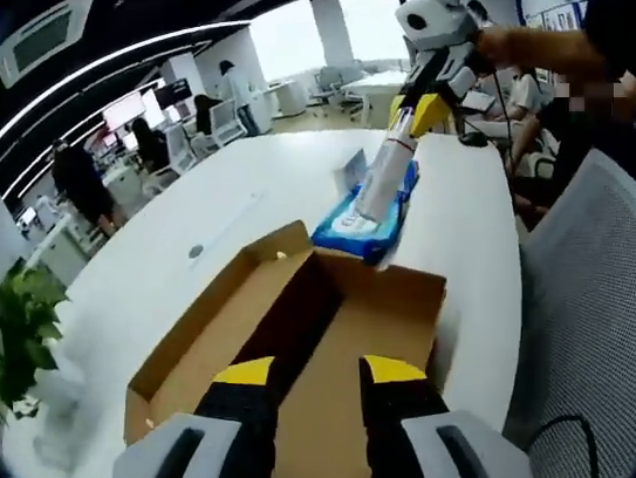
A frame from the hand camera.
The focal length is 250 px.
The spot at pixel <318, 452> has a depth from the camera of 18.5 centimeters.
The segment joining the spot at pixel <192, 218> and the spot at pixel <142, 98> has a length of 316.5 centimeters.
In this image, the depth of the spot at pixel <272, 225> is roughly 50.3 centimeters.
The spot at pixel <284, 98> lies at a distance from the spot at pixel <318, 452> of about 517.0 centimeters.
